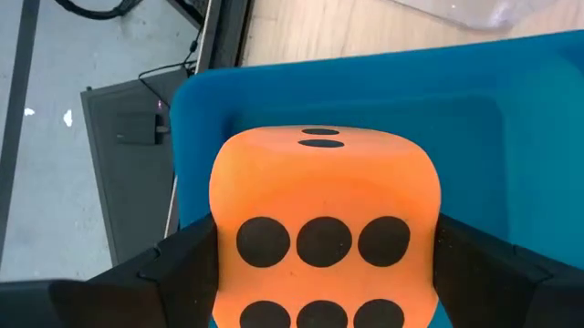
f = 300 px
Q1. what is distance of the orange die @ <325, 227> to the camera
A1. 8.5cm

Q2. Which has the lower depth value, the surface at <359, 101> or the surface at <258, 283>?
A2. The surface at <258, 283>

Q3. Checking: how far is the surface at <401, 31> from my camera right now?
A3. 18.0cm

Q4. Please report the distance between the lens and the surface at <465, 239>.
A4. 7.8cm

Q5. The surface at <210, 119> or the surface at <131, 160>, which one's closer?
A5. The surface at <210, 119>

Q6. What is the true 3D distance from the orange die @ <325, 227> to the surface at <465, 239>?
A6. 3.7cm

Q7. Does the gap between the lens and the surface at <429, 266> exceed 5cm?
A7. Yes

